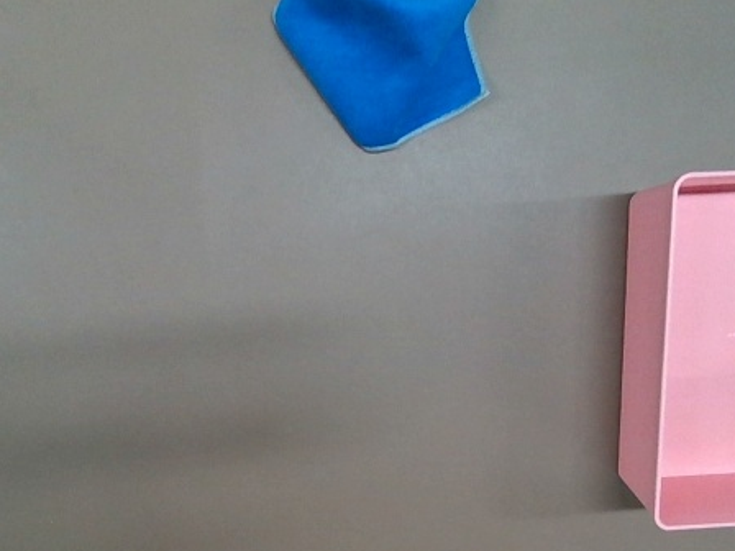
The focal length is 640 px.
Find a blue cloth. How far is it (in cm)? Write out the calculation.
Location: (378, 38)
Edges: (303, 65), (473, 51)
Span in the image = √((473 − 303)² + (65 − 51)²) = 171 px
True span ≈ 15.9 cm
Distance = focal length × true span / span in the image = 640 × 15.9 / 171 = 59.5 cm
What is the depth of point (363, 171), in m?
0.616
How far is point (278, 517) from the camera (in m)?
0.691
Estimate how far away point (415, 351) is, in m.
0.654
